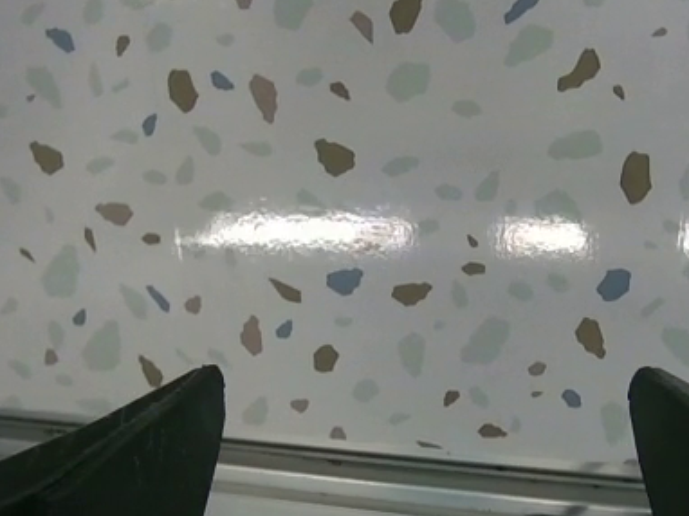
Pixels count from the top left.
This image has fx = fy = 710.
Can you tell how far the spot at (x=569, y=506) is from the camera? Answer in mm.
315mm
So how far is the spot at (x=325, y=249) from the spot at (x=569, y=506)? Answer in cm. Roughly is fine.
16cm
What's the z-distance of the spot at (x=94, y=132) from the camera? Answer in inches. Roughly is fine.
14in
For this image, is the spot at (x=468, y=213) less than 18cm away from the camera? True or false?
false
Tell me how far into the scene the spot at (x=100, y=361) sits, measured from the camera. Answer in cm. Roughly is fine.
39cm
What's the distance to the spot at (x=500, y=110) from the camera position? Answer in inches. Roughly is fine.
11in
